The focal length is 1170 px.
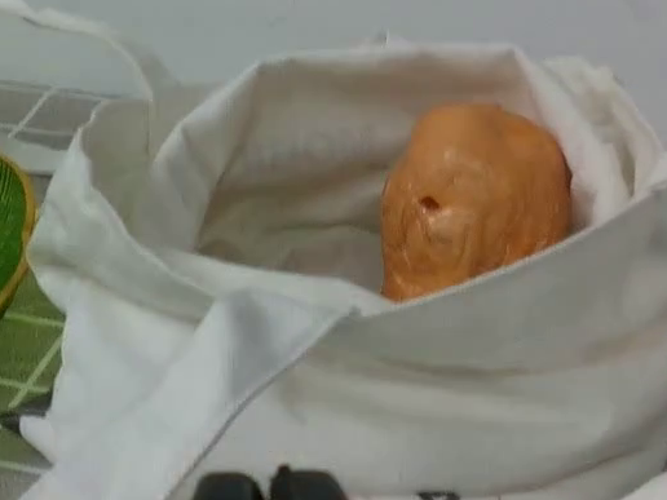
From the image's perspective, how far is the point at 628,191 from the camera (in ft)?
1.241

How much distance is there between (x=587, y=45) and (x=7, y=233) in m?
0.287

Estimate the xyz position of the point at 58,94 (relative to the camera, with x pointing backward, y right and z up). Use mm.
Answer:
(-628, -149, 85)

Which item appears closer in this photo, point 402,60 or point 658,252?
point 658,252

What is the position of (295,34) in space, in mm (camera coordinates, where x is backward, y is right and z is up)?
(-593, -19, 109)

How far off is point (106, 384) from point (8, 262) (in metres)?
0.111

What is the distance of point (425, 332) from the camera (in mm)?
304

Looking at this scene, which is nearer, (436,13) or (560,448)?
(560,448)

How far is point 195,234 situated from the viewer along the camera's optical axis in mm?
393

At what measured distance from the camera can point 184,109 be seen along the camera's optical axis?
0.423 meters

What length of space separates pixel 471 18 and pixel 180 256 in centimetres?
26.9

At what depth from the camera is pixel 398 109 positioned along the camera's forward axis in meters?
0.428

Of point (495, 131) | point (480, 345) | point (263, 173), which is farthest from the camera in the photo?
point (263, 173)

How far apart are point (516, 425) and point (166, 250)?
117 mm

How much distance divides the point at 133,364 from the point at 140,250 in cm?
3.6

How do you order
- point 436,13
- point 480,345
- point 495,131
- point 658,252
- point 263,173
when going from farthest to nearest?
point 436,13 → point 263,173 → point 495,131 → point 658,252 → point 480,345

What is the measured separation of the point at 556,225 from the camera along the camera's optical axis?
38.8cm

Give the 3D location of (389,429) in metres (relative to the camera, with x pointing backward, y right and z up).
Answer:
(-0.321, 0.015, -0.049)

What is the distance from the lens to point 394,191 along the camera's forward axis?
1.308ft

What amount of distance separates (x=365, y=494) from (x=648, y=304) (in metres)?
0.098

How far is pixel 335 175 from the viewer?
44.7cm

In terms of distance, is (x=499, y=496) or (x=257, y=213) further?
(x=257, y=213)

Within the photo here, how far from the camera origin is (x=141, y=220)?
0.384 m
